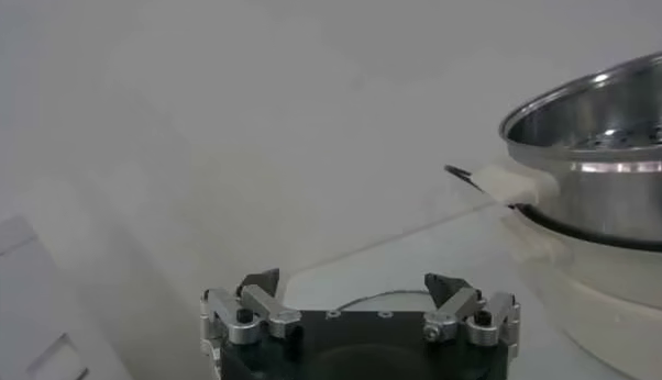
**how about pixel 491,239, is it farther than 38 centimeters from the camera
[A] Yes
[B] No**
A

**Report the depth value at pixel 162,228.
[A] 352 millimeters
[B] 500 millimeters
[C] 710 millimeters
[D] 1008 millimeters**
C

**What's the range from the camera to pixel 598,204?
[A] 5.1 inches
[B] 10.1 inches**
B

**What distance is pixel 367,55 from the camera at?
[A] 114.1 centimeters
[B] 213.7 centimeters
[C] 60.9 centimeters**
C

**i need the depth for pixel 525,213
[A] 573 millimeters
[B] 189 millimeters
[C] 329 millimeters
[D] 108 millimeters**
C

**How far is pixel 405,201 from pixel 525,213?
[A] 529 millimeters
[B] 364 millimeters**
B

